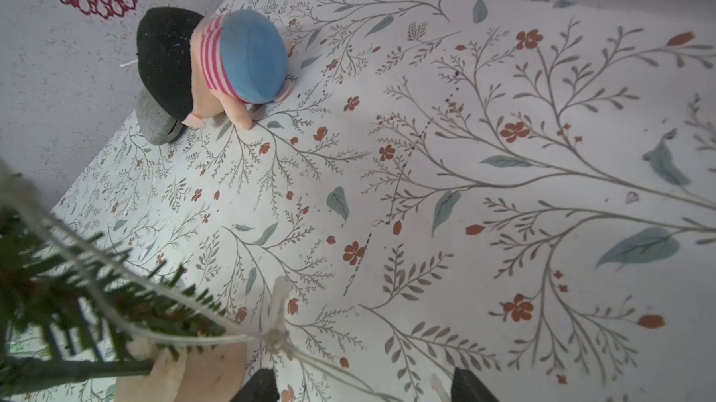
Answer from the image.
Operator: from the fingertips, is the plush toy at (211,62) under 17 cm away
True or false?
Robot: False.
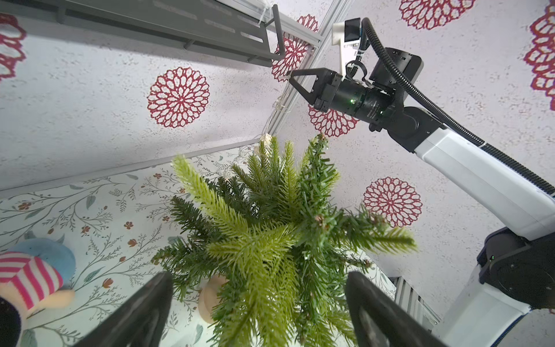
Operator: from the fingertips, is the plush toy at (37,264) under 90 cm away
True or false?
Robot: True.
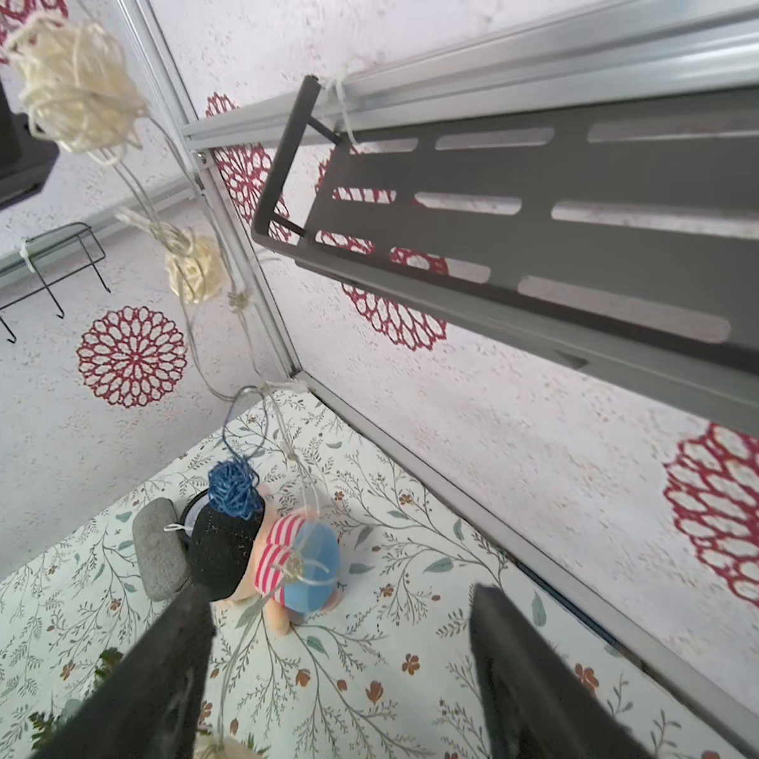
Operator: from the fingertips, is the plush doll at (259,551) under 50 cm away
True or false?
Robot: True.
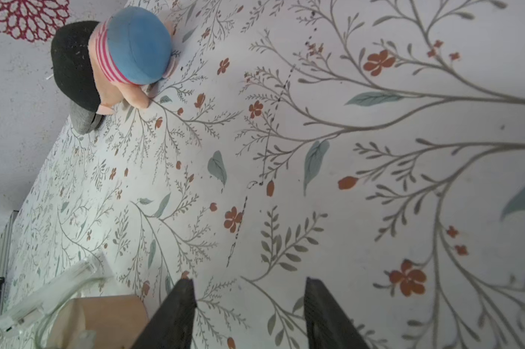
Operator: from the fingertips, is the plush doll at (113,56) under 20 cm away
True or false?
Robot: False.
